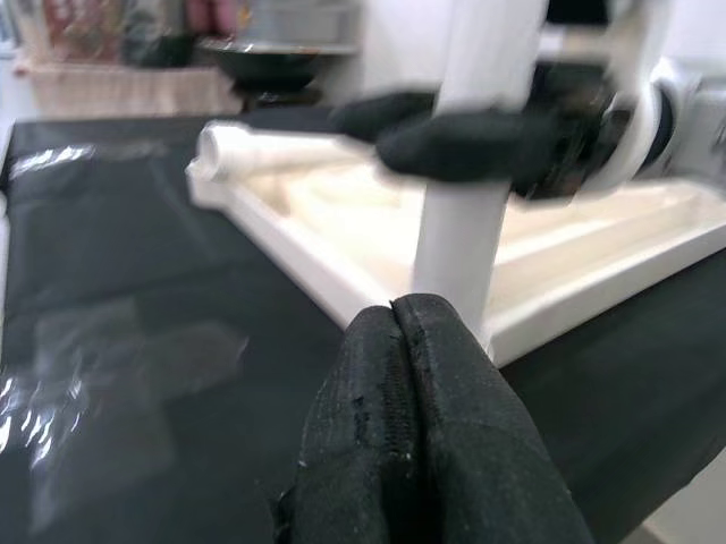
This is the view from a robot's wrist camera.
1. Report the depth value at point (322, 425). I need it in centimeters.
Point (322, 425) sits about 6.5 cm away.
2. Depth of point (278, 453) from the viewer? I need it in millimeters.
215 mm from the camera.
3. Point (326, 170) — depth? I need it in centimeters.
About 48.7 cm.
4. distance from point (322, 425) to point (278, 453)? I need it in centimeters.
16.8 cm
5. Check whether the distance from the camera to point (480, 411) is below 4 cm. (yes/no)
No
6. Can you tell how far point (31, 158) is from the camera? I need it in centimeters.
Point (31, 158) sits about 53.3 cm away.
